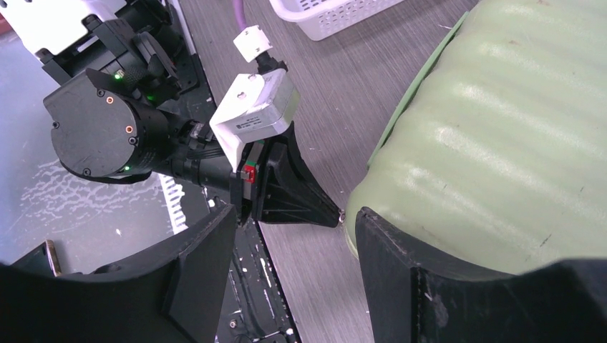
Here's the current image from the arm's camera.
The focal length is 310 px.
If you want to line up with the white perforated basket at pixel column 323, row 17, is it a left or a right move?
right
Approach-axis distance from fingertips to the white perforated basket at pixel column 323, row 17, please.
35.3 centimetres
